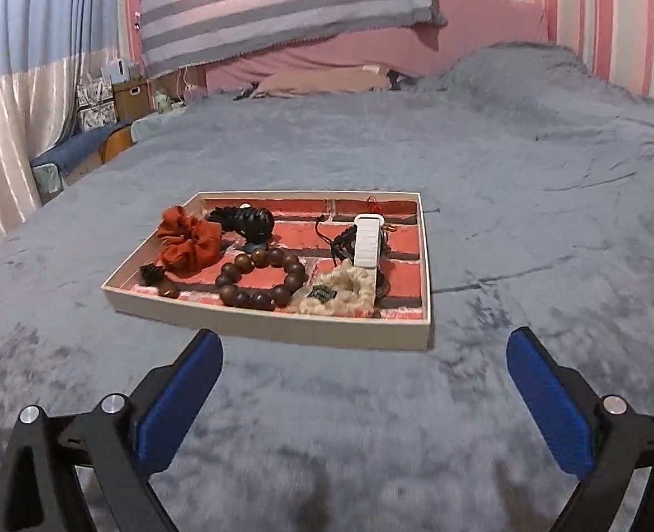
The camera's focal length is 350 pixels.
Which of the white strap at (x=368, y=242) and the spot at pixel (x=150, y=96) is the camera farther from?
the spot at pixel (x=150, y=96)
what is distance between the white strap at (x=368, y=242) and the shallow tray at (x=272, y=324)
Measure in cm.
11.4 centimeters
Give me the range from the camera to the spot at pixel (x=338, y=13). Measure in cm.
144.1 centimeters
Find the distance between the shallow tray at (x=272, y=324) and the camera. Measure in cm.
27.8 centimeters
What's the 3D distance the spot at pixel (x=338, y=13) to the spot at pixel (x=178, y=59), in cm?
96.3 centimeters
Judging from the image, how far is the spot at pixel (x=471, y=106) from the spot at pixel (x=474, y=383), in cm?
110.0 centimeters
Tell me the distance from the viewpoint to the spot at pixel (x=178, y=59). Measure in cm.
163.0 centimeters
